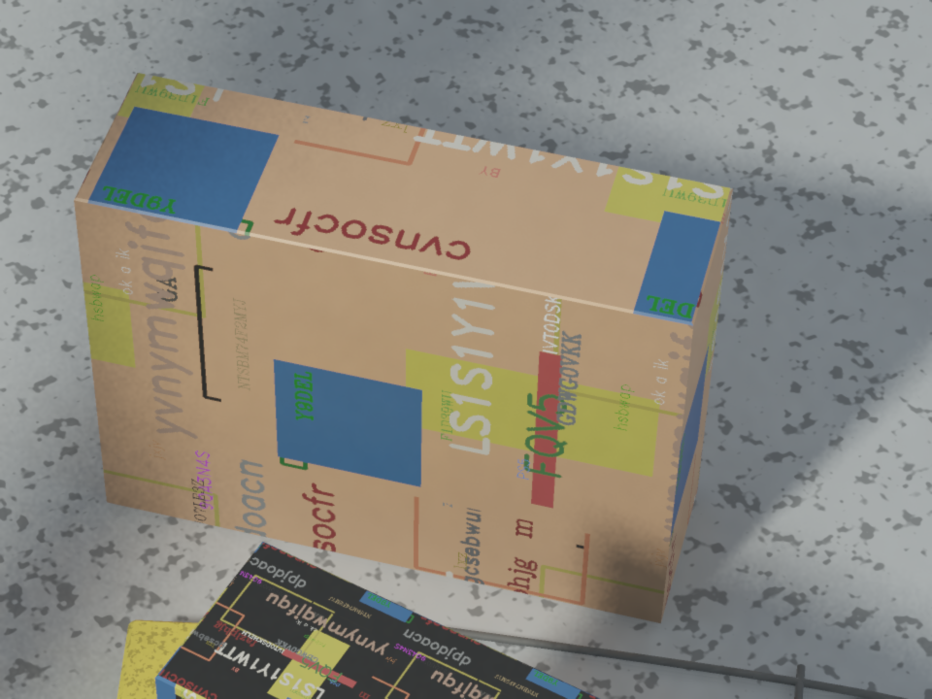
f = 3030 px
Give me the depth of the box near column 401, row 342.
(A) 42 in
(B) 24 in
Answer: A
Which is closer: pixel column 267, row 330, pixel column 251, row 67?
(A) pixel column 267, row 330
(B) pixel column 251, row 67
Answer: A
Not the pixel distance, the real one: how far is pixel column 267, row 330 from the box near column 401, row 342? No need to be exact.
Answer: 2 in
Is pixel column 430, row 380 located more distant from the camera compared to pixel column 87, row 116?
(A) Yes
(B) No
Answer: B
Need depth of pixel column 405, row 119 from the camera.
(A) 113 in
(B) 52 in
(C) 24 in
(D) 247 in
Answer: B
